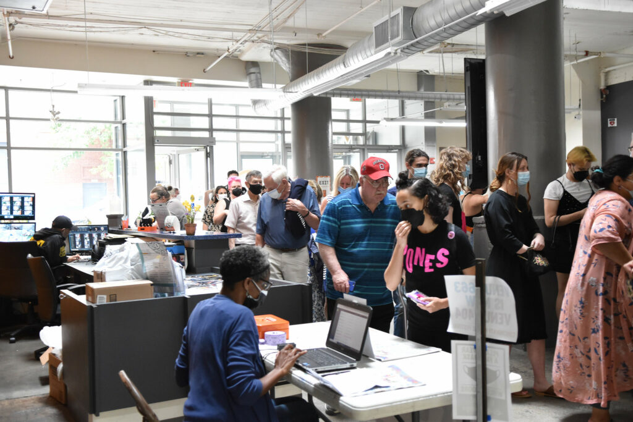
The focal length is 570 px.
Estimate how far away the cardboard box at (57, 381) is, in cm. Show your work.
Endpoints: (55, 354), (58, 402)
Actual size ≈ 35.5 cm
Size in pixels = √((58 - 55)² + (402 - 354)²) = 48 px
Depth = focal length · actual size / size in pixels = 570 · 35.5 / 48 = 421.6 cm
